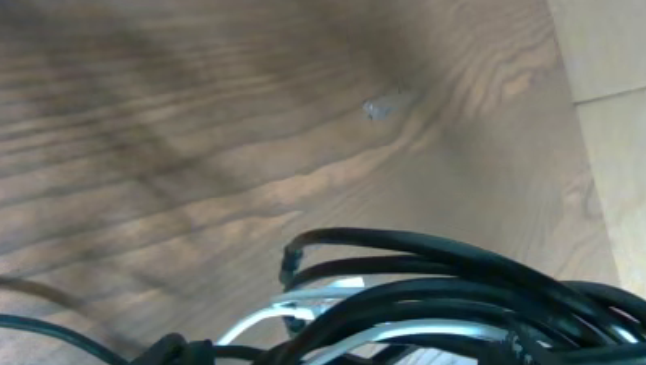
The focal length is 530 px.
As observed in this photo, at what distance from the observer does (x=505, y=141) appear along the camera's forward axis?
588 millimetres

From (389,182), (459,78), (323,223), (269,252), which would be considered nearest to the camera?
(269,252)

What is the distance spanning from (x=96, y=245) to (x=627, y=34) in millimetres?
780

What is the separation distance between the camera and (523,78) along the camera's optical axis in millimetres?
665

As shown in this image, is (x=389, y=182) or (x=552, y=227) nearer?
(x=389, y=182)

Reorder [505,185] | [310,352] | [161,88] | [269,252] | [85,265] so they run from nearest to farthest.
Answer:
[310,352] → [85,265] → [161,88] → [269,252] → [505,185]

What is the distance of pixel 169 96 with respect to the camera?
275 millimetres

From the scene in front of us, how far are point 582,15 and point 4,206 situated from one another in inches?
31.60

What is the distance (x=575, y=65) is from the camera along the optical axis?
0.798m

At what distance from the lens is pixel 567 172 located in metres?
0.743

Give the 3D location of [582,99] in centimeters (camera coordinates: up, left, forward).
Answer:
(13.1, -41.0, 80.8)

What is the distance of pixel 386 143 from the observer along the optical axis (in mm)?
413

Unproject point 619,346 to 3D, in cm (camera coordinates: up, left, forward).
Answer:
(-3.6, -6.5, 11.2)

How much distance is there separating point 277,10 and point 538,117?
0.464m

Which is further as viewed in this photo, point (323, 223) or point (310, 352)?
point (323, 223)

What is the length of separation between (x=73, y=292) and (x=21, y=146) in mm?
64

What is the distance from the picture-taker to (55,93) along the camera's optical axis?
23.4 centimetres

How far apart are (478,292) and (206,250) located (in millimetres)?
180

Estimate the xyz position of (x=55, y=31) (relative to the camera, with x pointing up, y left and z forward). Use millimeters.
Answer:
(67, 118, 238)

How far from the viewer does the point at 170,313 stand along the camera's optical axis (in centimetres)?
25.8

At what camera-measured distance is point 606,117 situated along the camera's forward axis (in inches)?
31.25

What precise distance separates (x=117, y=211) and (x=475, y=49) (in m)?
0.441

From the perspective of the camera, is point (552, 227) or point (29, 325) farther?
point (552, 227)
